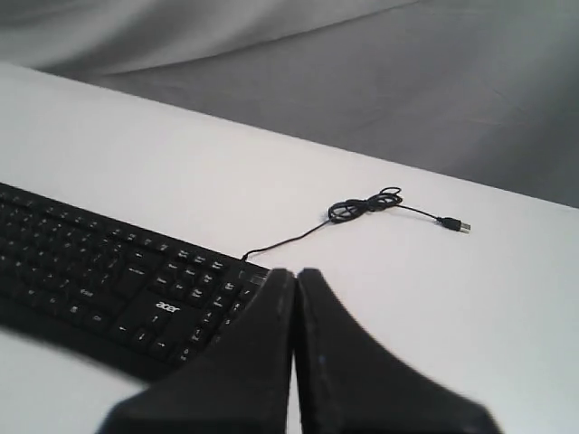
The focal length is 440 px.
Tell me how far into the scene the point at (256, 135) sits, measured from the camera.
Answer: 700 millimetres, roughly.
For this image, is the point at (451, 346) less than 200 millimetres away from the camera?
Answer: no
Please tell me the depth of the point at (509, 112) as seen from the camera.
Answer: It's 944 millimetres away.
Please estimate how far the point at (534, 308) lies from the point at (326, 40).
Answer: I'd say 733 millimetres.
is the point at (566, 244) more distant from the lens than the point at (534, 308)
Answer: yes
